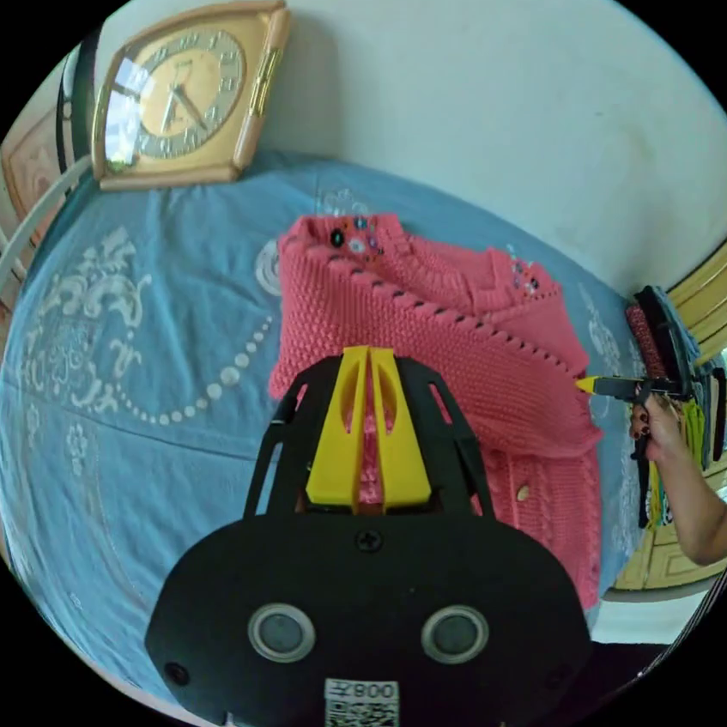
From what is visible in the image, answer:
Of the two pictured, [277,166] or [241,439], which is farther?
[277,166]

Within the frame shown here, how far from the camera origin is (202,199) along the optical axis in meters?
0.333

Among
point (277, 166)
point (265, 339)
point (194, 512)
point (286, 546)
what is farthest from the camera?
point (277, 166)

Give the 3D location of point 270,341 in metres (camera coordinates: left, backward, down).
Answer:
(0.117, -0.290, -0.028)

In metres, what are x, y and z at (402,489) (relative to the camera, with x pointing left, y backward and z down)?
(-0.011, -0.065, 0.037)

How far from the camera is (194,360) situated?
25.3 centimetres

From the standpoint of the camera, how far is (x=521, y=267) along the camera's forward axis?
0.478 metres

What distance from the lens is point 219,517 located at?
20.3 cm

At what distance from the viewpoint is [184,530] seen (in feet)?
0.604

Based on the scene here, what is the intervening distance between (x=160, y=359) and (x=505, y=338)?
1.623 feet

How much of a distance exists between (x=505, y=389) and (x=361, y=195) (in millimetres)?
468

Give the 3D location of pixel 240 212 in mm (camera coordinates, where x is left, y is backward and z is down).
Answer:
(218, -344, -264)

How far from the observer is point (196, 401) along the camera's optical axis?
0.783 feet

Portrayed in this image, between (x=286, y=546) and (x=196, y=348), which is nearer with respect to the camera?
(x=286, y=546)

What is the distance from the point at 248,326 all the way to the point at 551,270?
836 mm

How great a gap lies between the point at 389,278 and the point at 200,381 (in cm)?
29.7

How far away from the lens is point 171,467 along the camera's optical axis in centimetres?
20.5

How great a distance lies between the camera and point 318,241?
328mm

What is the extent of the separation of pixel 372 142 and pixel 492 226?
0.398 m

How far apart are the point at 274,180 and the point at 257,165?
8.8cm

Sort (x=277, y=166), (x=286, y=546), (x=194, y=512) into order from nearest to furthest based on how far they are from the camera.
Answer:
(x=286, y=546) → (x=194, y=512) → (x=277, y=166)

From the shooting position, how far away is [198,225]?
31.4cm

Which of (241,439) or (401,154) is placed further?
(401,154)
